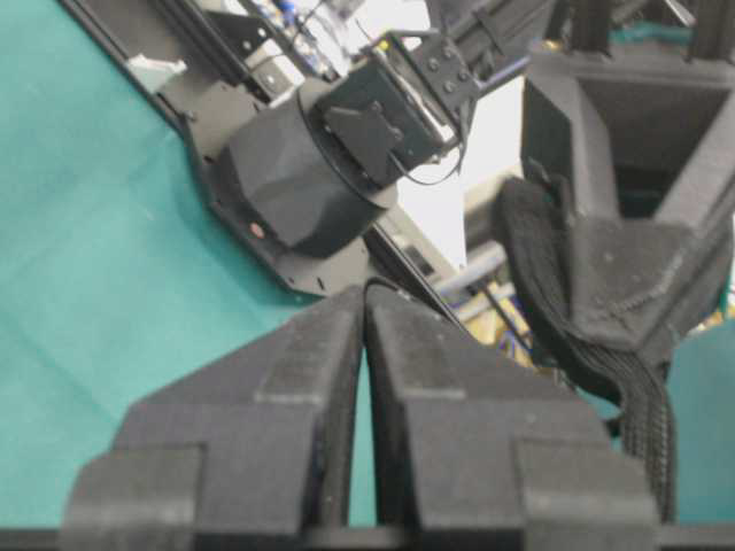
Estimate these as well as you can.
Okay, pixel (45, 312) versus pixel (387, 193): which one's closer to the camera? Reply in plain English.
Pixel (45, 312).

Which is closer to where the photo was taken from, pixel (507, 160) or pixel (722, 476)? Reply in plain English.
It looks like pixel (722, 476) is nearer.

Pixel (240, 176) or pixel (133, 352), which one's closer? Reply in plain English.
Pretty sure it's pixel (133, 352).

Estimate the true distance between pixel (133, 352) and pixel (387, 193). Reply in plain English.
That's roughly 10.9 in.

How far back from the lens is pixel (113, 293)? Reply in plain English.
Somewhere near 17.1 in.

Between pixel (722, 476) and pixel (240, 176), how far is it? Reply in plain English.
Straight line: 18.6 in.

